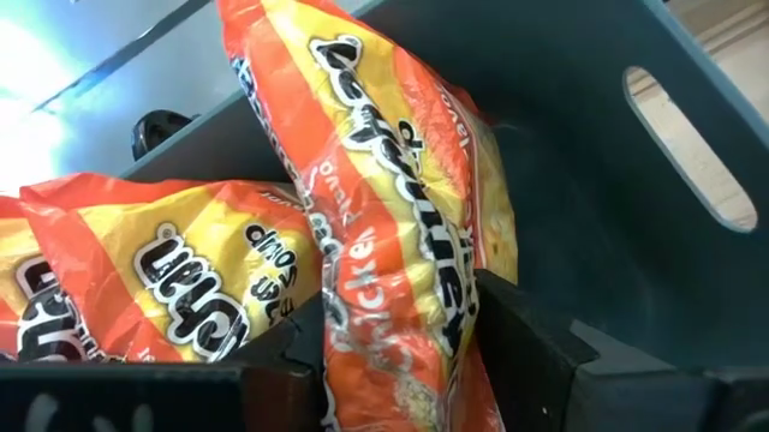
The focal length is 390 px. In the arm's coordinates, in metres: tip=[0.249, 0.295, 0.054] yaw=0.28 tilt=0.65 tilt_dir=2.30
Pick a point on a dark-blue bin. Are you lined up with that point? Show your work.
Dark-blue bin: pixel (600, 180)
Spot straight below the gripper: (423, 287)
Error right in the picture: about 0.059 m
Error up in the picture: about 0.042 m
Picture right, in the arm's axes = (cos(yaw), sin(yaw)) = (cos(0.28), sin(0.28)) = (0.961, 0.276)
Picture up, in the arm's axes = (-sin(yaw), cos(yaw)) = (-0.276, 0.961)
Move = error right * picture right + error up * picture up = 0.059 * (0.961, 0.276) + 0.042 * (-0.276, 0.961) = (0.045, 0.057) m
Target = tip + move = (0.249, 0.295) + (0.045, 0.057) = (0.294, 0.352) m
Length of the move = sqrt(0.045^2 + 0.057^2) = 0.073 m
Lined up (within 0.02 m)? 0.073 >= 0.02, so no
